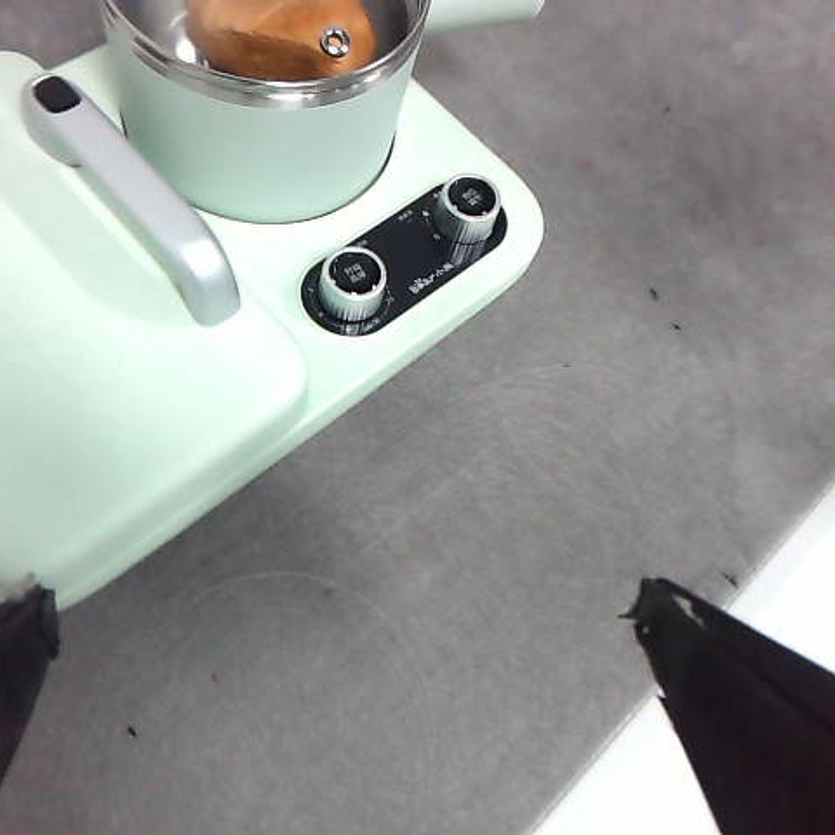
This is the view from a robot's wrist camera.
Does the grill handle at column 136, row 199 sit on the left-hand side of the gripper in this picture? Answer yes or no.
yes

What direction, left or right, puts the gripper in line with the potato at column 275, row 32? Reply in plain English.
The potato at column 275, row 32 is positioned to the gripper's left.

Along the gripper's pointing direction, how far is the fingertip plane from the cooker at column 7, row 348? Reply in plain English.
The approach depth from the fingertips to the cooker at column 7, row 348 is about 22.4 cm.

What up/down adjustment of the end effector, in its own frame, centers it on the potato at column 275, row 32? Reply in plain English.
For the arm to point straight at the potato at column 275, row 32, its up/down shift in the gripper's own frame is 11.0 cm up.

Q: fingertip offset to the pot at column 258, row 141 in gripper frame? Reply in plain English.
The TCP reaches the pot at column 258, row 141 after a tool-frame translation of 4.3 cm left, 6.3 cm up and 28.5 cm forward.

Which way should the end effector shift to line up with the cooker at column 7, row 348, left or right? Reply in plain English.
To center on the cooker at column 7, row 348, the arm must translate left.

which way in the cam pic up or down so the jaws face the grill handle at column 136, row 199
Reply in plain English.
To point straight at the grill handle at column 136, row 199, the robot's hand shifts in its camera picture up.

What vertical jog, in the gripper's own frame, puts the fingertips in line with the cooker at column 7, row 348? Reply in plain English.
The gripper's vertical error to the cooker at column 7, row 348, expressed in its own frame, is 2.0 cm down.

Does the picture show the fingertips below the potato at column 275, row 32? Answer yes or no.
Yes.

